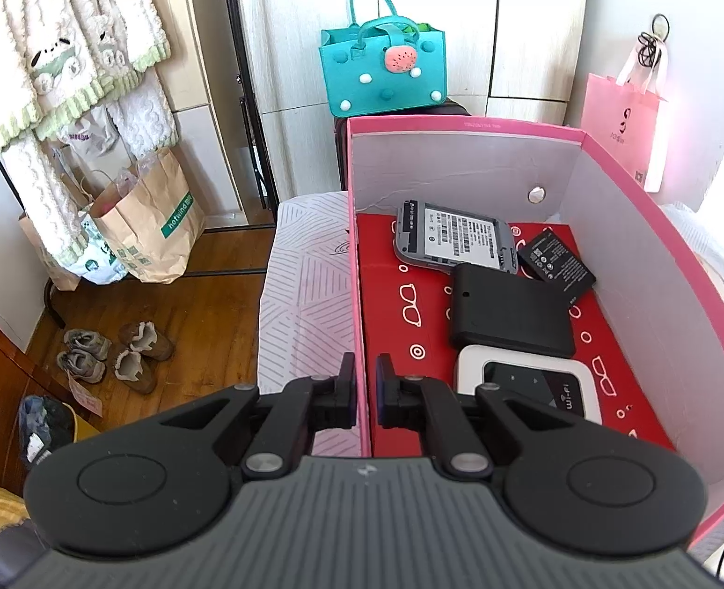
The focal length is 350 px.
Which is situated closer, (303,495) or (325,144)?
(303,495)

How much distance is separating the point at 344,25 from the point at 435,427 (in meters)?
0.972

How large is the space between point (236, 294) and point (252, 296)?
0.196 feet

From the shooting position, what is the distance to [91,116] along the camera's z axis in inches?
29.66

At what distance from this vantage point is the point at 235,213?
1.243 meters

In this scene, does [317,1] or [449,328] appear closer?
[449,328]

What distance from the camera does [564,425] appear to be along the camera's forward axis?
69 millimetres

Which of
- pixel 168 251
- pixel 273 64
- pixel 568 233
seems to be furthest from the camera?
pixel 168 251

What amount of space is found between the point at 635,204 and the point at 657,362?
11.1 cm

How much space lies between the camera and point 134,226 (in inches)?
30.82

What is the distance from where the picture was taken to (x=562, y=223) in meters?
0.292

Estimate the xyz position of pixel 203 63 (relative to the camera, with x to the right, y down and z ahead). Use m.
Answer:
(-0.477, -0.684, 0.801)

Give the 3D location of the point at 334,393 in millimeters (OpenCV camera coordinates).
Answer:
(-8, 28, 98)

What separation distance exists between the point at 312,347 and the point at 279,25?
2.860 feet

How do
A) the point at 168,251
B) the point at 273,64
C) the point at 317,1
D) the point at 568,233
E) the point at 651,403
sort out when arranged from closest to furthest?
the point at 651,403, the point at 568,233, the point at 317,1, the point at 273,64, the point at 168,251

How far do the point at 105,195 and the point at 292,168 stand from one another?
0.608 m

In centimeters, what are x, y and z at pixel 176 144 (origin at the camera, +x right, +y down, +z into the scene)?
(-62.3, -49.5, 97.5)

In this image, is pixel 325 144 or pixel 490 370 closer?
pixel 490 370

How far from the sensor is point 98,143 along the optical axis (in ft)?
2.795

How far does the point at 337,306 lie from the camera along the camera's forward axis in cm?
25.6

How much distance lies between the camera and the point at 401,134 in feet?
0.787

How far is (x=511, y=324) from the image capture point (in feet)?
0.681

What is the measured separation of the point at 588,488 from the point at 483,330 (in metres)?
0.160
